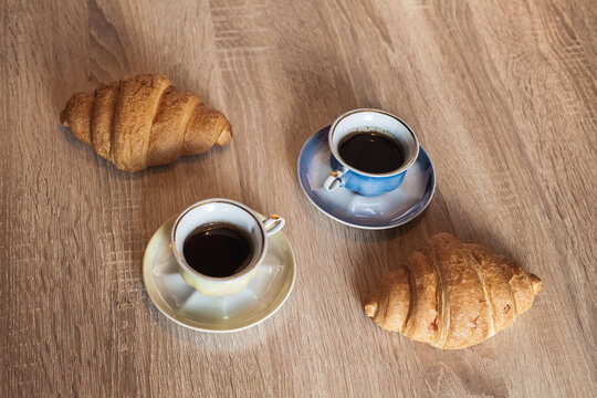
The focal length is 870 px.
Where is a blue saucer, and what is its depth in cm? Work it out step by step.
Pixel: (357, 202)
Endpoints: (299, 175), (428, 203)
Span in the image = sqrt((428 - 299)^2 + (203 - 175)^2) = 132 px
Physical span: about 10.9 cm
Depth = focal length * physical span / span in the image = 870 * 10.9 / 132 = 71.8 cm
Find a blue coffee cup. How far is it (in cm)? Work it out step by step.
Pixel: (360, 176)
Endpoints: (332, 190), (399, 119)
Span in the image = sqrt((399 - 332)^2 + (190 - 119)^2) = 98 px
Physical span: about 7.9 cm
Depth = focal length * physical span / span in the image = 870 * 7.9 / 98 = 70.1 cm
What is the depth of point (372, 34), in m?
0.850
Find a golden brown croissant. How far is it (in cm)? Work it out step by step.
Pixel: (453, 293)
Endpoints: (365, 304), (540, 284)
Span in the image = sqrt((540 - 365)^2 + (304 - 284)^2) = 176 px
Physical span: about 12.9 cm
Depth = focal length * physical span / span in the image = 870 * 12.9 / 176 = 63.8 cm
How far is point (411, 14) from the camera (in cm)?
87.3
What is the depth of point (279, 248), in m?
0.674
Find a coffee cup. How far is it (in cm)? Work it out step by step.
Pixel: (234, 222)
Endpoints: (178, 269), (275, 215)
Span in the image = sqrt((275 - 178)^2 + (269 - 215)^2) = 111 px
Physical span: about 8.1 cm
Depth = focal length * physical span / span in the image = 870 * 8.1 / 111 = 63.5 cm
